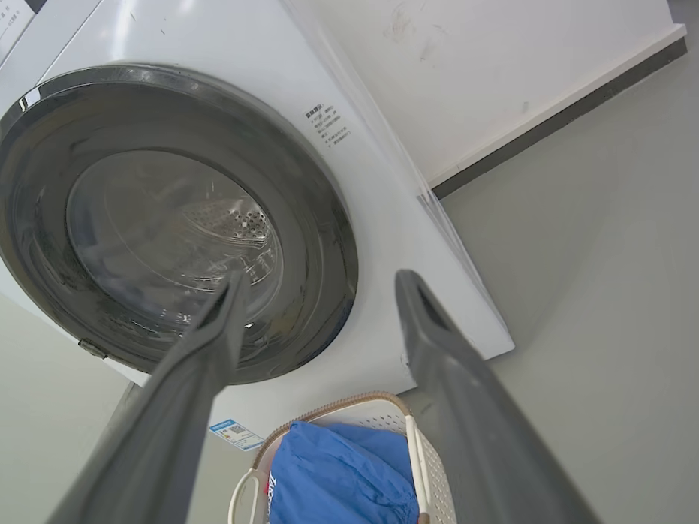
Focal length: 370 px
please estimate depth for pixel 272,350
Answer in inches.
~21.9 in
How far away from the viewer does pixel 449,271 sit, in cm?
~52.2 cm
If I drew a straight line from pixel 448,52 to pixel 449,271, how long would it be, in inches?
~25.4 in
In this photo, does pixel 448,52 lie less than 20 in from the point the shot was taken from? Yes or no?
no
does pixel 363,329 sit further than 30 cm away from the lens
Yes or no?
yes
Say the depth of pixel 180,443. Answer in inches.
~2.5 in
